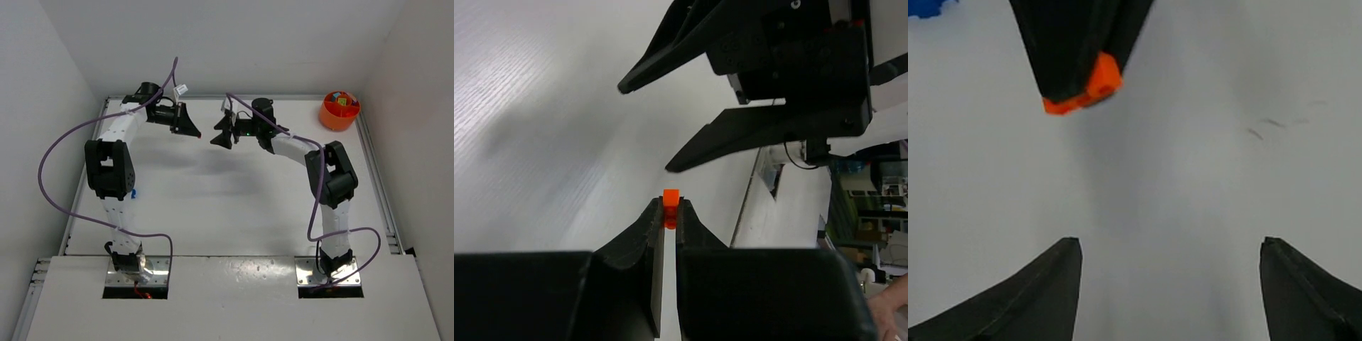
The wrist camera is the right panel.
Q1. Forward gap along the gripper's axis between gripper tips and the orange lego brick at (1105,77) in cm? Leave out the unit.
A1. 3

